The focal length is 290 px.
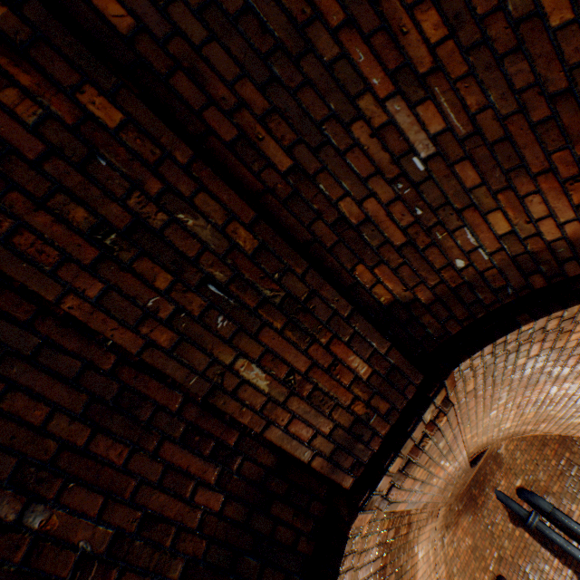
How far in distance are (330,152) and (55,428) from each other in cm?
167

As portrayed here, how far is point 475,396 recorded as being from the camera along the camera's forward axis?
267cm

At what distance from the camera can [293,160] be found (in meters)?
1.40

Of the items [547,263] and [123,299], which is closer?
[123,299]

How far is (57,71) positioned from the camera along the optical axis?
1.03 metres

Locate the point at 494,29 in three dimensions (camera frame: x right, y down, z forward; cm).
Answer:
(84, -107, 120)

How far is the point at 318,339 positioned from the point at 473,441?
4.55 meters

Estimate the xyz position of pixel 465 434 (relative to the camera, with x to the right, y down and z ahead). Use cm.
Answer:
(224, 184, 370)

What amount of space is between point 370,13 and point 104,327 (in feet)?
5.51

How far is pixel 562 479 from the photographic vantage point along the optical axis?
795cm

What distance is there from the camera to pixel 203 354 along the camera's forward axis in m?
1.31

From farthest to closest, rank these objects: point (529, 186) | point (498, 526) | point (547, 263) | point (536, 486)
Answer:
1. point (536, 486)
2. point (498, 526)
3. point (547, 263)
4. point (529, 186)

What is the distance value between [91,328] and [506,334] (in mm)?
2208

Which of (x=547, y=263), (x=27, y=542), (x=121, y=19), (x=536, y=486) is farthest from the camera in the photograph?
(x=536, y=486)

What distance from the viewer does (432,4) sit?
3.85 feet

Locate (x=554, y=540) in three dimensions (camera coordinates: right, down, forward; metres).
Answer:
(6.29, 5.96, 6.90)

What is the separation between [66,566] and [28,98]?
1.70m

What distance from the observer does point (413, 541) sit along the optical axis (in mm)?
3561

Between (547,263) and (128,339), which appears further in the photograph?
(547,263)

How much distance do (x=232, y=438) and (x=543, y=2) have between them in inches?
90.5

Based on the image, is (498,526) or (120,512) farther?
(498,526)

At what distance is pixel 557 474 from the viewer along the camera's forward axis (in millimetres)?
8023

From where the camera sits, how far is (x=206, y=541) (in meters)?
1.36
